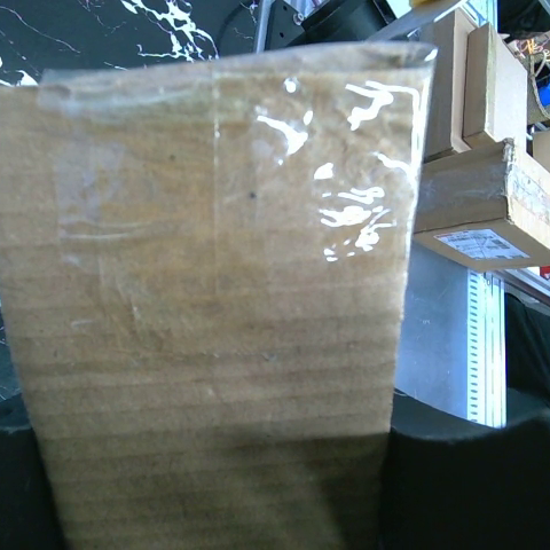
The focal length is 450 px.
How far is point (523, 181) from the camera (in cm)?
55.9
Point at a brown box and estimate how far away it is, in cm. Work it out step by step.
Position in the image: (198, 222)
Edges: (1, 296), (402, 296)
Size in pixels = 402 − 1 = 401 px
Actual size ≈ 5.1 cm
Distance from the camera = focal length × actual size ÷ size in pixels = 450 × 5.1 ÷ 401 = 5.7 cm
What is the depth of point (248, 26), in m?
0.516
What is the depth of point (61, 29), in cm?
38.5
